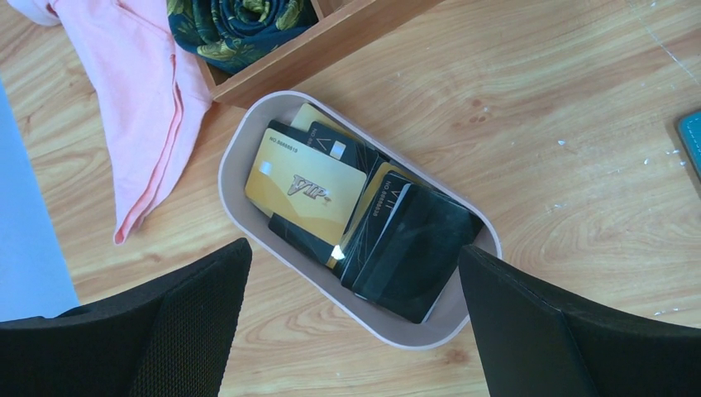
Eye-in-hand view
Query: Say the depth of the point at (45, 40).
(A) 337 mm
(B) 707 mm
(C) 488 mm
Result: (A) 337 mm
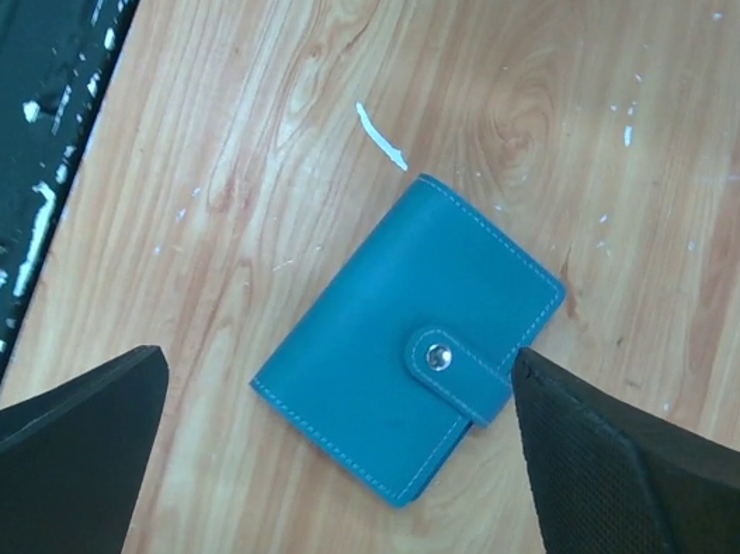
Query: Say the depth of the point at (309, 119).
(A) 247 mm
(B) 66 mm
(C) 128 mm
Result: (A) 247 mm
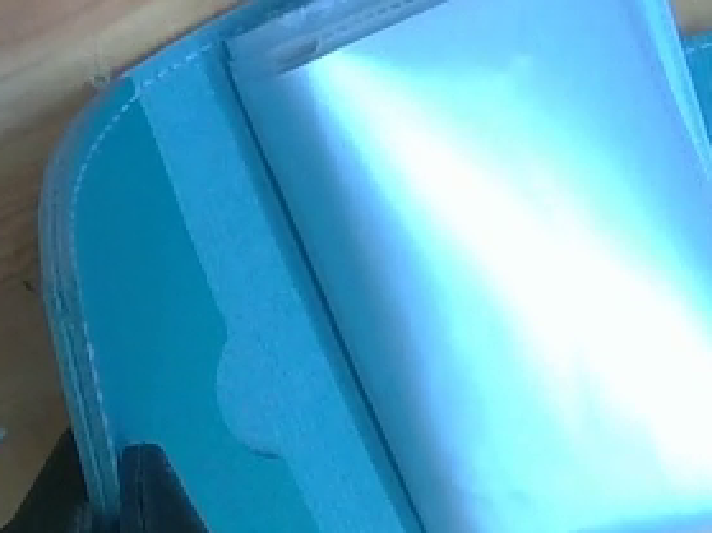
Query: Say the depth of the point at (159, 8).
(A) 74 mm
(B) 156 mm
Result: (B) 156 mm
